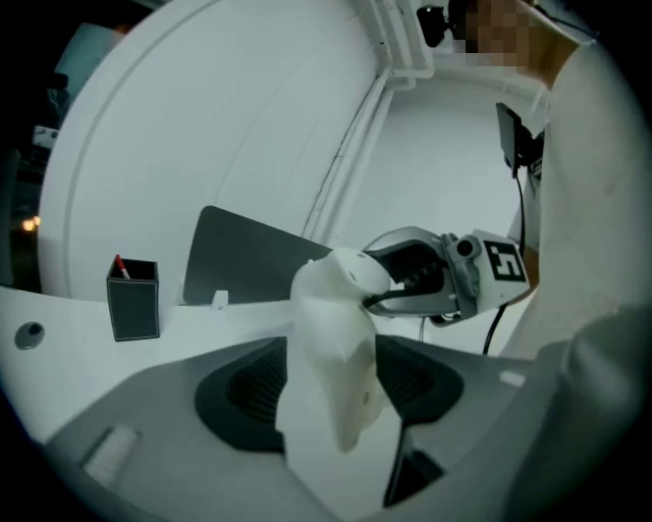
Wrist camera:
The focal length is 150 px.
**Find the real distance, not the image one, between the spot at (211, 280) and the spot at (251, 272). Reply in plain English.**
Roughly 10.8 cm in a straight line.

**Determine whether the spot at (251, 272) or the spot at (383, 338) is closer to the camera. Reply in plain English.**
That's the spot at (383, 338).

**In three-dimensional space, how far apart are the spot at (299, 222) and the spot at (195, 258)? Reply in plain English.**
Just about 60.6 cm.

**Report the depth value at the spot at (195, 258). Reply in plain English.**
26.7 cm.

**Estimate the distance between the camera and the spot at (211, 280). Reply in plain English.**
The spot at (211, 280) sits about 31.3 cm away.

